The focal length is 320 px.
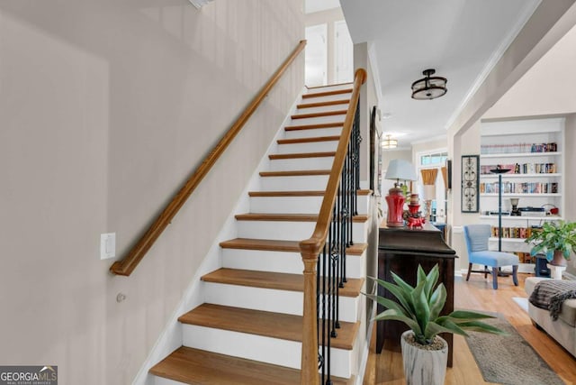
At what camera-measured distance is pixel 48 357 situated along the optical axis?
1276 mm

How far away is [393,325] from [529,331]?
161cm

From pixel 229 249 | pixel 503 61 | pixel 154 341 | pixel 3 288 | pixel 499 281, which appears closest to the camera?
pixel 3 288

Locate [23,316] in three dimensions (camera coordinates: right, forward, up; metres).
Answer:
(-1.00, 1.19, -0.47)

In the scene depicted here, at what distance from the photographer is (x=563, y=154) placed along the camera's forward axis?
541cm

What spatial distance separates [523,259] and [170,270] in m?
6.29

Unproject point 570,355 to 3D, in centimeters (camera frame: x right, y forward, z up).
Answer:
(244, 273, -141)

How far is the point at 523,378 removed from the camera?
2385mm

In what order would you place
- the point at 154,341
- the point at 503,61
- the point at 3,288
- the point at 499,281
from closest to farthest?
the point at 3,288
the point at 154,341
the point at 503,61
the point at 499,281

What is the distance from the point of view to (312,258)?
4.04 feet

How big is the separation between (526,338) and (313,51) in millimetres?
5753

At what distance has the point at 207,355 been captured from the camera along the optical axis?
1.83 metres

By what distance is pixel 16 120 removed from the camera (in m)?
1.17

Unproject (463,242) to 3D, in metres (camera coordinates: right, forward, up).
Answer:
(3.05, 5.50, -0.88)

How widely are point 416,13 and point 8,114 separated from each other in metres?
2.64

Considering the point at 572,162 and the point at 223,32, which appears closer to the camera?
the point at 223,32

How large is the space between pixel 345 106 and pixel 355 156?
64.7 inches

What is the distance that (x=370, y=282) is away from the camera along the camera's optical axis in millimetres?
2969

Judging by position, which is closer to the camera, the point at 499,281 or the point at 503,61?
the point at 503,61

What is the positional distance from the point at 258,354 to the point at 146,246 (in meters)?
0.85

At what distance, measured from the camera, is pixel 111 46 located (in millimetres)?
1519

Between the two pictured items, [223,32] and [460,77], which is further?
[460,77]

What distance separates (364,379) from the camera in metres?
2.32
